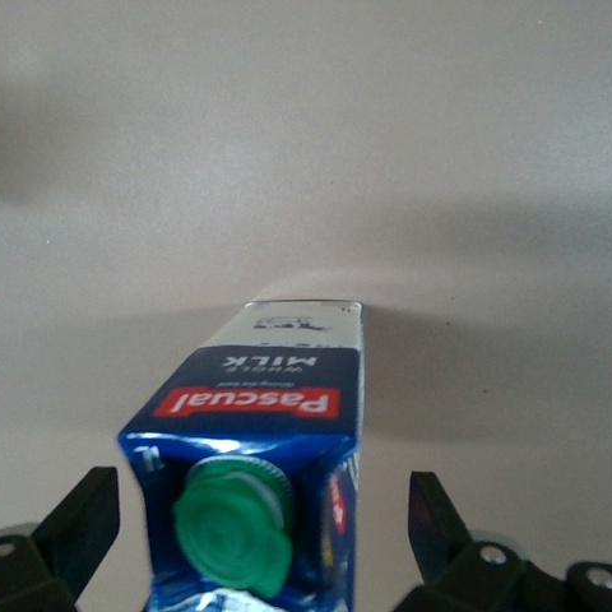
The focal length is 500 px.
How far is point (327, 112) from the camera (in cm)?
29.4
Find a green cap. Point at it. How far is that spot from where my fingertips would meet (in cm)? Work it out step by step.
Where the fingertips would meet: pixel (264, 498), depth ≈ 16.4 cm
Green cap: pixel (233, 506), depth ≈ 12.6 cm
Forward = object depth - fingertip depth = 12.6 - 16.4 = -3.8 cm
Right of the fingertips ≈ -0.6 cm
Down from the fingertips ≈ -1.2 cm
Distance = √(forward² + right² + down²) = √((-3.8)² + (-0.6)² + (-1.2)²) = 4.0 cm
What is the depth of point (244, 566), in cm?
12.9
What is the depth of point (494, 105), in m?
0.282
